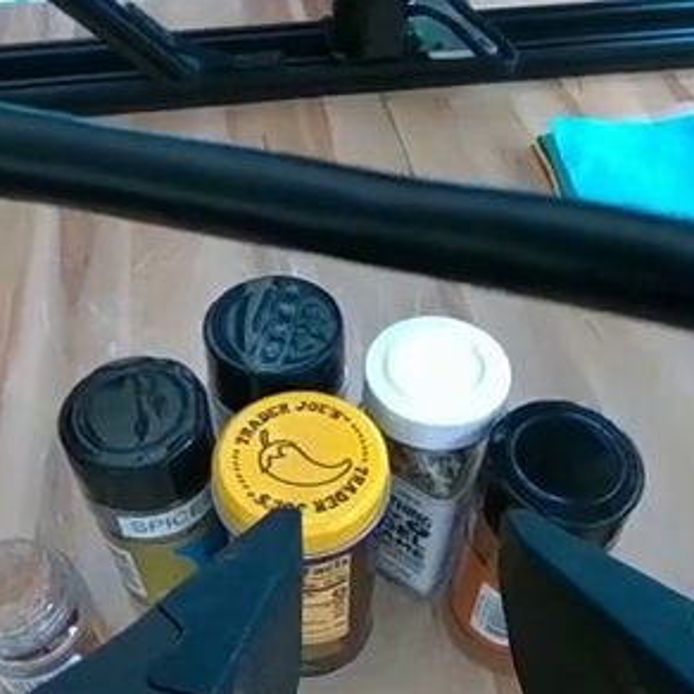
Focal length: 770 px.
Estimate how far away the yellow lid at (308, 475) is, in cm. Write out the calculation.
Physical size ≈ 4.7 cm
Endpoints: (215, 475), (388, 475)
Size in pixels = 388 - 215 = 173 px
Distance = focal length · physical size / size in pixels = 770 · 4.7 / 173 = 20.9 cm
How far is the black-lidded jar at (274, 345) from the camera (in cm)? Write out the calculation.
Physical size ≈ 4.1 cm
Endpoints: (208, 357), (342, 334)
Size in pixels = √((342 - 208)² + (357 - 334)²) = 136 px
Distance = focal length · physical size / size in pixels = 770 · 4.1 / 136 = 23.2 cm
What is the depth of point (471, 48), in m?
0.547
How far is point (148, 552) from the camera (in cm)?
24.5
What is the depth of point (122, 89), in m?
0.517
